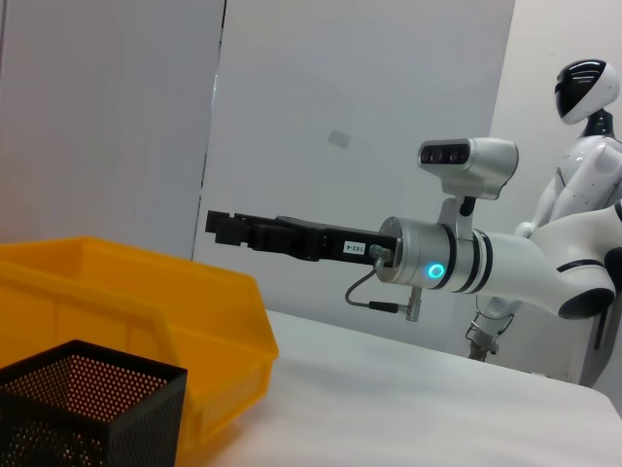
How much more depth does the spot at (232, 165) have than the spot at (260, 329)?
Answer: 38.9 centimeters.
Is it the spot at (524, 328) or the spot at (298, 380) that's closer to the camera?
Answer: The spot at (298, 380).
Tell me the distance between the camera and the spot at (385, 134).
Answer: 84.4 centimeters.
